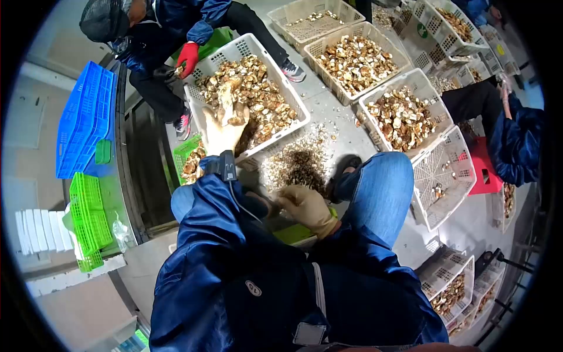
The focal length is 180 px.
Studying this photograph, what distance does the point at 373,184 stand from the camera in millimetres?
353

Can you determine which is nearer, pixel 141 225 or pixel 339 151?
pixel 141 225

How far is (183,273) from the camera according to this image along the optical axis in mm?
194

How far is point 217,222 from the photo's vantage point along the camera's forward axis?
1.067ft

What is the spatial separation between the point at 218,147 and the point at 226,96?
12.8cm

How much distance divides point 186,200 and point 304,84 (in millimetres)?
767

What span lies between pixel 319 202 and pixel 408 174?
8.31 inches

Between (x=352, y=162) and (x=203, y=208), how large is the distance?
2.103 feet

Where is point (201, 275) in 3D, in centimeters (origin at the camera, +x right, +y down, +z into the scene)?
(-9.8, 13.8, 19.1)

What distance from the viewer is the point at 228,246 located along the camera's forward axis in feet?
0.982

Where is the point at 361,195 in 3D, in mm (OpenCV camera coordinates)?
(194, 60, 381)

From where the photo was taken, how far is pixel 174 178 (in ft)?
2.799

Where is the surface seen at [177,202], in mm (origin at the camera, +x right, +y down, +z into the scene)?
(-268, 88, 428)

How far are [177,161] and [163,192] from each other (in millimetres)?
274

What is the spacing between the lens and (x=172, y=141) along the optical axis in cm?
97.0

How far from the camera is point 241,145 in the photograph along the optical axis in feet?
2.017

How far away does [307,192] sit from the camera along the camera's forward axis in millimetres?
388

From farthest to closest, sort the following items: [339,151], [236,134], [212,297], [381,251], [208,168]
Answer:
[339,151], [236,134], [208,168], [381,251], [212,297]

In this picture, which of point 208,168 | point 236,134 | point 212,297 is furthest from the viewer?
point 236,134

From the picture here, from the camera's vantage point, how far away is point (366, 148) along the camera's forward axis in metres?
0.788

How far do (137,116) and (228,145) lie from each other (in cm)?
95.9

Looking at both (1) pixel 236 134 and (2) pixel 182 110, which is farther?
(2) pixel 182 110

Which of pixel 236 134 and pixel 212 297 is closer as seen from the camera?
pixel 212 297
